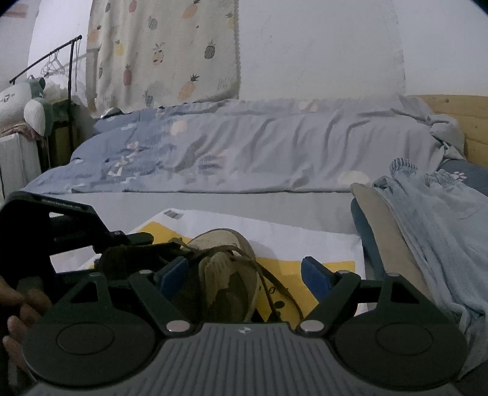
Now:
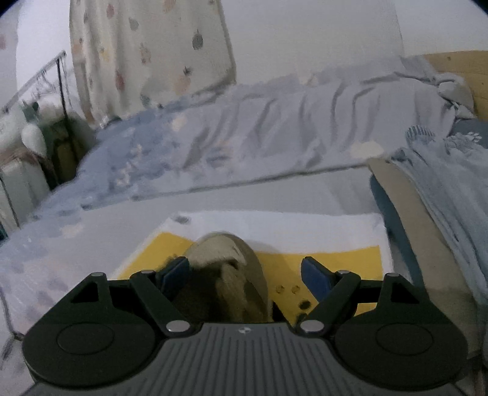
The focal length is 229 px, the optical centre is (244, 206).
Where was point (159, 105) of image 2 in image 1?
[161, 107]
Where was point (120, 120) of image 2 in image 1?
[121, 114]
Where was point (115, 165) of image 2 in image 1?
[110, 157]
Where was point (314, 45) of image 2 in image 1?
[319, 72]
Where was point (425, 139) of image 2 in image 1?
[407, 170]
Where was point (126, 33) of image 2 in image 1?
[143, 30]
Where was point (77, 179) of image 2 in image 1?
[71, 164]
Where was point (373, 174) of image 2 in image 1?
[355, 198]
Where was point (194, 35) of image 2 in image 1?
[207, 45]
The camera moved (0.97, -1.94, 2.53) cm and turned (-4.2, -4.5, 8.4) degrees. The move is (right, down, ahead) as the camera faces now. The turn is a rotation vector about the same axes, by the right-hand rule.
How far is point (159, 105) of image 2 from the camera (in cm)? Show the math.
In image 1: (161, 107)
Lens distortion: too large to triangulate
Depth by eye ≈ 124.1 cm
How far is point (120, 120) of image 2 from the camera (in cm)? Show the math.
In image 1: (121, 114)
Lens distortion: too large to triangulate
Depth by eye ≈ 127.6 cm
